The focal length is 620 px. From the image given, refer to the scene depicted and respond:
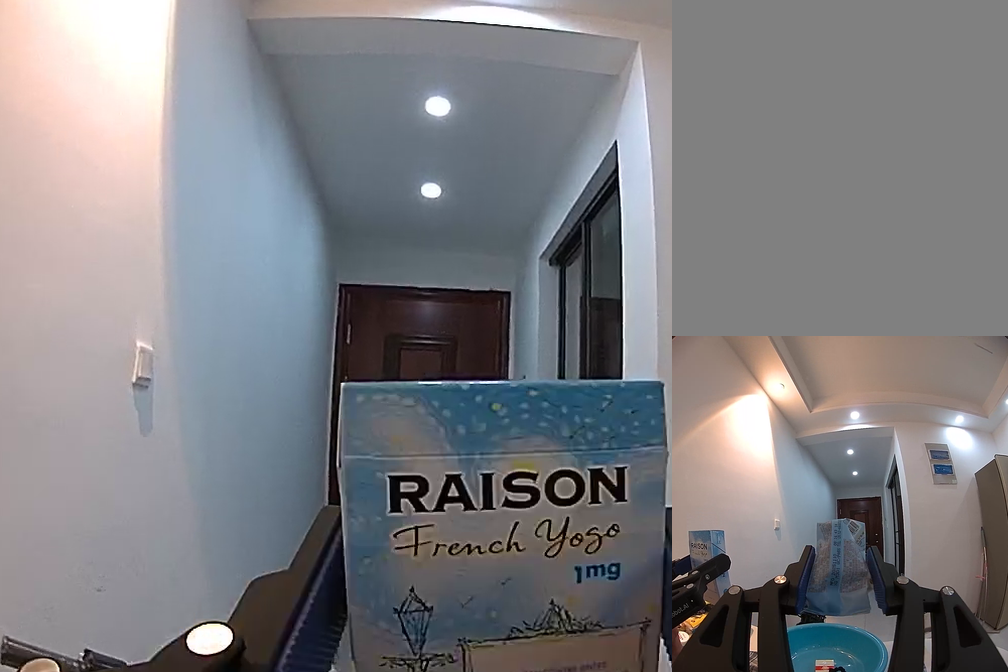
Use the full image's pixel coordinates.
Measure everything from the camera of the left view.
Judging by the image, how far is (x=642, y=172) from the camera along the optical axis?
164.8 cm

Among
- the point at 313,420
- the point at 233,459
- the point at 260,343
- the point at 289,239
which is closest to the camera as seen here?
the point at 233,459

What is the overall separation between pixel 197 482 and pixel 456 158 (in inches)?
75.69

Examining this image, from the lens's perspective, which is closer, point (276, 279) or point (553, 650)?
point (553, 650)

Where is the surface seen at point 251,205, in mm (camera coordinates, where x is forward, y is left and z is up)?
(2165, 313, 458)

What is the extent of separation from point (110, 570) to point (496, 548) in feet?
4.272

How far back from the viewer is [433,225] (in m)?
3.789

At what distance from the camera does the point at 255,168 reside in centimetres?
217.6

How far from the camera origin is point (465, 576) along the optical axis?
0.093 meters

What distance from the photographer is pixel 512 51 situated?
1.852 metres

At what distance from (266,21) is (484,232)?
231.1 centimetres

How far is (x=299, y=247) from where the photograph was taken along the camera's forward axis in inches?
120.09

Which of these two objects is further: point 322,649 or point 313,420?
point 313,420

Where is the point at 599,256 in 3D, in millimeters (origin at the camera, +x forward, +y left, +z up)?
(2428, -1095, 346)

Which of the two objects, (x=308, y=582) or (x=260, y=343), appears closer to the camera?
(x=308, y=582)

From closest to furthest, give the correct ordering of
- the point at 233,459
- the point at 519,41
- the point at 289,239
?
the point at 519,41, the point at 233,459, the point at 289,239

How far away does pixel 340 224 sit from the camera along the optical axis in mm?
3984

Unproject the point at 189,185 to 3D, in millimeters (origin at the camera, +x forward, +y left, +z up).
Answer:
(1590, 402, 393)

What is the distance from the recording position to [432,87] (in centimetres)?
224.4

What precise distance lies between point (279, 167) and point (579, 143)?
4.186ft

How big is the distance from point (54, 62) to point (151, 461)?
92.2cm

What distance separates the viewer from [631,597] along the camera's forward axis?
0.294 ft

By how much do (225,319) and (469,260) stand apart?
2.697 meters
